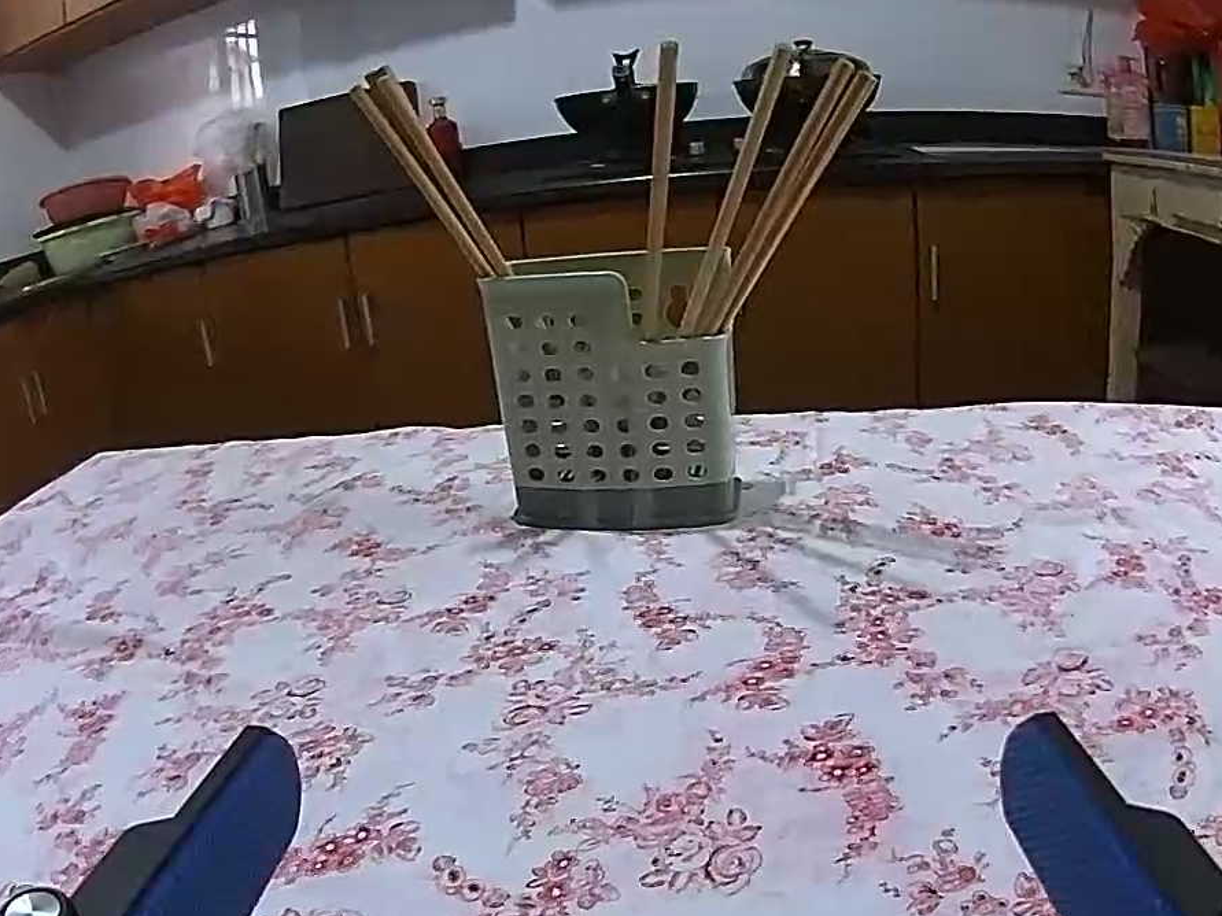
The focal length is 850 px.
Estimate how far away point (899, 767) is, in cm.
27.8
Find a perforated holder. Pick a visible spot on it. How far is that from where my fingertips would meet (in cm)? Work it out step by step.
Where the fingertips would meet: at (660, 719), depth ≈ 12.9 cm
Perforated holder: at (620, 420), depth ≈ 45.0 cm
Ahead = object depth − fingertip depth = 45.0 − 12.9 = 32.1 cm
Right of the fingertips ≈ -1.9 cm
Down from the fingertips ≈ -7.1 cm
Straight-line distance = √(ahead² + right² + down²) = √(32.1² + (-1.9)² + (-7.1)²) = 32.9 cm
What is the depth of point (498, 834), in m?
0.266
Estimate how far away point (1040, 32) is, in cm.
178.7
